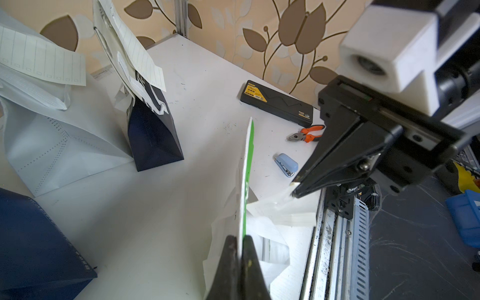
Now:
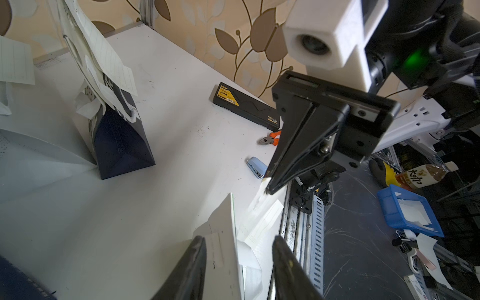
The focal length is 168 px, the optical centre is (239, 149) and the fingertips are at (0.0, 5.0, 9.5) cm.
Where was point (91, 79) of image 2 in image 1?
[122, 74]
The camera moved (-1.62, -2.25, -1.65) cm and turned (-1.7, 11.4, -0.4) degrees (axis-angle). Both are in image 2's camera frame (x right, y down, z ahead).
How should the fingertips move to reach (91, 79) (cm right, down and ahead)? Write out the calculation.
In image 1: (122, 74)
Lens distortion: small
With the camera's turn undone = (122, 74) rotated by (1.7, -11.4, 0.4) degrees = (62, 52)
Disparity in x = 62 - 91 = -29 px
Pixels from centre = 62 - 239 = -177 px
Depth = (focal length * move right - pixels from centre * move ahead) / disparity = (168 * (-1.62) - (-177) * (-1.65)) / (-29) = (-272.16 - 292.05) / (-29) = -564.21 / (-29) = 19.5 cm
Right of the camera: about -17.3 cm
Down from the camera: about -7.6 cm
From the fingertips = (right, down, depth) - fingertips = (-17.3, -7.6, 19.5) - (0.0, 5.0, 9.5) = (-17.3, -12.6, 10.0) cm
Would closing now pinch that exact spot? no
